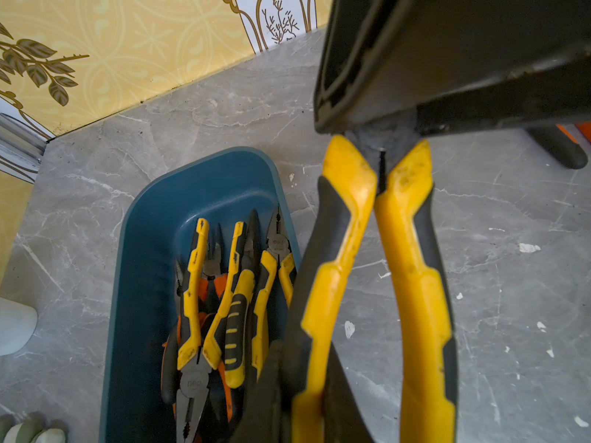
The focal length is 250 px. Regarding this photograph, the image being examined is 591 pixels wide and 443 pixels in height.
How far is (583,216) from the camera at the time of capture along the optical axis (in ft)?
0.688

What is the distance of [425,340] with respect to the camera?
2.67 inches

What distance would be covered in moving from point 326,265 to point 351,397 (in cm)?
3.4

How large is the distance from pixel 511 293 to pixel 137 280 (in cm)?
32.7

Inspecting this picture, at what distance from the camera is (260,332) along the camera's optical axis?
0.668 ft

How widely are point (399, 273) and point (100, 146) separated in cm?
51.9

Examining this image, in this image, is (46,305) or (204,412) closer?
(204,412)

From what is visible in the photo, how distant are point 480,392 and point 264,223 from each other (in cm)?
22.6

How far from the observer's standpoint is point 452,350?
0.068 metres

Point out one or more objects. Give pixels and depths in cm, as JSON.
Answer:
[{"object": "lifted pliers", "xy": [408, 268], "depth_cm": 6.8}]

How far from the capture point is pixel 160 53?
411 millimetres

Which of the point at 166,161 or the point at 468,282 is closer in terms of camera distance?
the point at 468,282

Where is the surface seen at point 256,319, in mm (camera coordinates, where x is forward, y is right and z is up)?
(207, -32, -76)

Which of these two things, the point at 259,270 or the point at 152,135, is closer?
the point at 259,270

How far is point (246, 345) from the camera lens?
0.193m

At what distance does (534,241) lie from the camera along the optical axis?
212mm

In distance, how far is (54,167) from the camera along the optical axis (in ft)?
1.407

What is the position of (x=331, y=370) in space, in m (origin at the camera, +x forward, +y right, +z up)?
(0.077, 0.011, -0.043)
